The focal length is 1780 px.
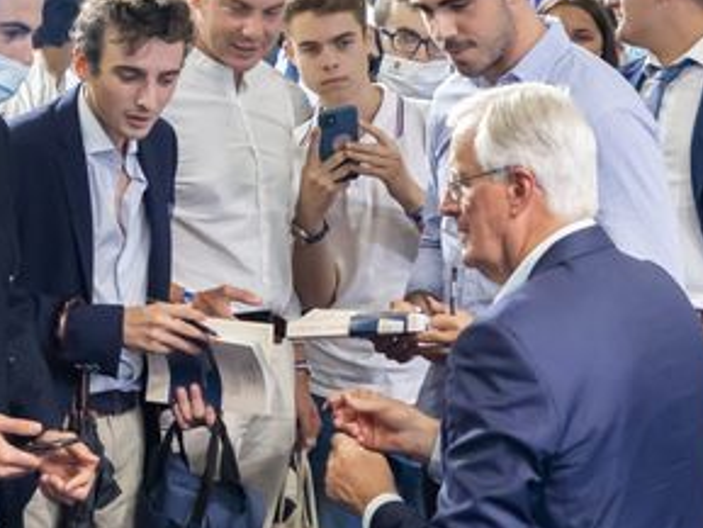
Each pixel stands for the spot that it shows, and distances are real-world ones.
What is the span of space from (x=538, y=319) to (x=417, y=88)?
7.65 ft

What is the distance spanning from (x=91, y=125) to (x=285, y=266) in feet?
1.72

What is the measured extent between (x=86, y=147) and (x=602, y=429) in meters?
1.12

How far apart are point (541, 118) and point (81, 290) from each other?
95 cm

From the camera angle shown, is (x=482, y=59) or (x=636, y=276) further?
(x=482, y=59)

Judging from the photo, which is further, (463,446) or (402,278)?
(402,278)

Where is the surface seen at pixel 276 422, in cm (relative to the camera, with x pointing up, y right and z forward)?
(-27, -13, 310)

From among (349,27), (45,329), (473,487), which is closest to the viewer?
(473,487)

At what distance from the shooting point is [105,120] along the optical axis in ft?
9.36

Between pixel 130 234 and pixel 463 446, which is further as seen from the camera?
pixel 130 234

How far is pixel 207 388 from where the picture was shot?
2.90 m

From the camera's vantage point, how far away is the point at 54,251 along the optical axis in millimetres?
2854

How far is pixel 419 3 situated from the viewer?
2.94 metres

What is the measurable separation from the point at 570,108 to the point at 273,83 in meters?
1.14

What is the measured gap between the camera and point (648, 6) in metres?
3.58

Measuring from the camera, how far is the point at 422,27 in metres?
4.50

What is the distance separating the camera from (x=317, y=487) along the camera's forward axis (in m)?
3.50

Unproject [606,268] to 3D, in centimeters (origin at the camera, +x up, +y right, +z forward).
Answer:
(-1, 31, 217)

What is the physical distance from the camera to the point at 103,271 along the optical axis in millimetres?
2908

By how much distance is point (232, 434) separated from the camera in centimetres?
307

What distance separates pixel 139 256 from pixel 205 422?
0.30 meters

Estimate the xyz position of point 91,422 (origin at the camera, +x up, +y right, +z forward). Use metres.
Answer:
(-0.26, -0.42, 2.87)

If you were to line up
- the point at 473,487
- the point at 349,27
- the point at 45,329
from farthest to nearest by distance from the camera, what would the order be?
the point at 349,27
the point at 45,329
the point at 473,487
